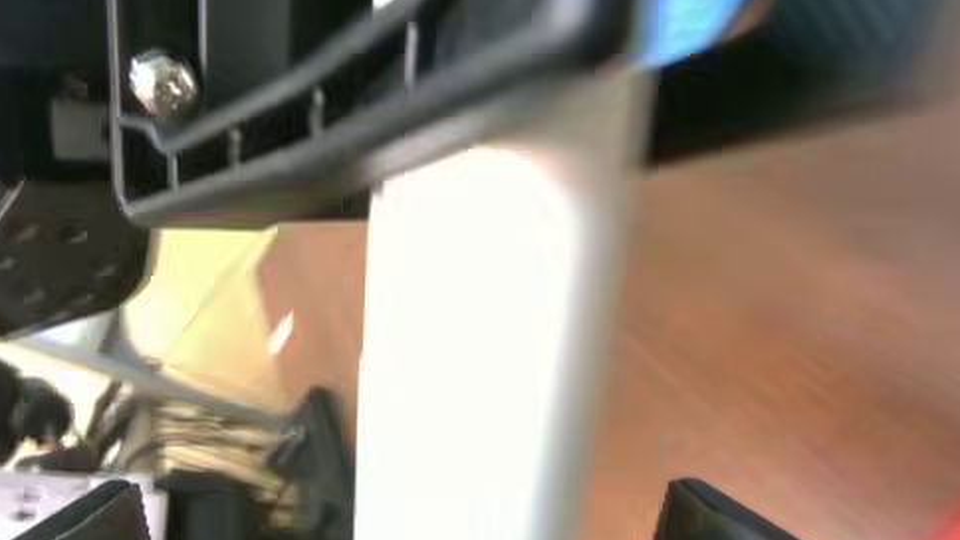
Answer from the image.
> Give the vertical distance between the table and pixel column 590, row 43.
approx. 271 mm
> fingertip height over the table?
approx. 234 mm
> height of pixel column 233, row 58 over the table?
approx. 282 mm
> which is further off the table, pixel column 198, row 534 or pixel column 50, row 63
pixel column 50, row 63
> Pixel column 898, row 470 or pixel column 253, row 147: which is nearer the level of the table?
pixel column 898, row 470
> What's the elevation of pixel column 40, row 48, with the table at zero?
approx. 304 mm
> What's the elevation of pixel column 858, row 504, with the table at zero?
approx. 0 mm
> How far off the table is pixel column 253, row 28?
approx. 282 mm
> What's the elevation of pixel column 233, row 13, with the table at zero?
approx. 284 mm
